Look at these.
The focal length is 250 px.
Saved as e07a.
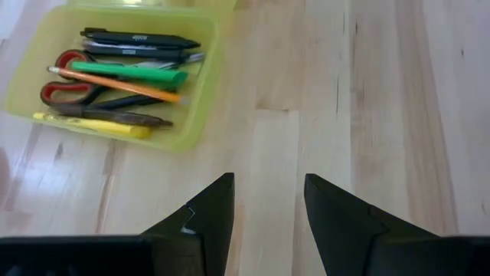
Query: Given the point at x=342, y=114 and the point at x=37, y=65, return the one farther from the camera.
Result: The point at x=37, y=65
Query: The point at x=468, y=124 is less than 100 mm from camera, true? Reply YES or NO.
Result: NO
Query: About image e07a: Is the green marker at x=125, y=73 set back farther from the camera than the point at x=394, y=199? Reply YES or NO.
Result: YES
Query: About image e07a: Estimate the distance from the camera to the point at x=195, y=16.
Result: 289 mm
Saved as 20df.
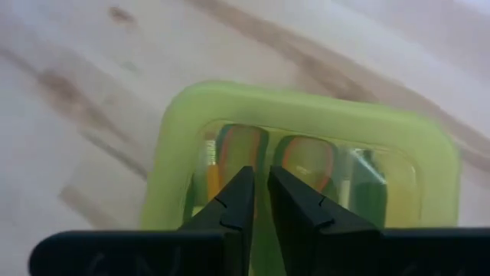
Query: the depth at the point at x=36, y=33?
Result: 177 mm
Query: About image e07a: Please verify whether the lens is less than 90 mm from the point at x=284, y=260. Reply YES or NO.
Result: NO
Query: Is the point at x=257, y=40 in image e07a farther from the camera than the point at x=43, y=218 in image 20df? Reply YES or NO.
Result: YES
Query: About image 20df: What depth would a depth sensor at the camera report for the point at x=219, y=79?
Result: 168 mm
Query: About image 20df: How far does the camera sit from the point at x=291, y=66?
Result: 167 mm
